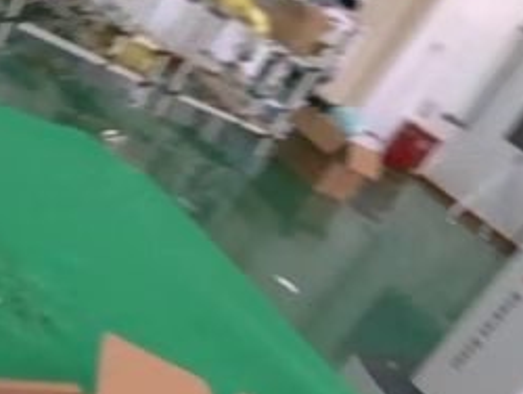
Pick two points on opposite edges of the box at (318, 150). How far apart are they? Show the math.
True size ~ 59.6 cm
Edge pixels: (291, 132), (363, 181)
Size in the image = sqrt((363 - 291)**2 + (181 - 132)**2) = 87 px
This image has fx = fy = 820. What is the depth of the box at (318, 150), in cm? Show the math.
Distance from the camera = focal length * true size / size in the image = 820 * 59.6 / 87 = 561.7 cm
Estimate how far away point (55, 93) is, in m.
4.300
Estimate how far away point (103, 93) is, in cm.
480.1
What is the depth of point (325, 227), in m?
4.781
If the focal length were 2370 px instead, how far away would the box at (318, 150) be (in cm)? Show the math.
Distance from the camera = focal length * true size / size in the image = 2370 * 59.6 / 87 = 1623.6 cm
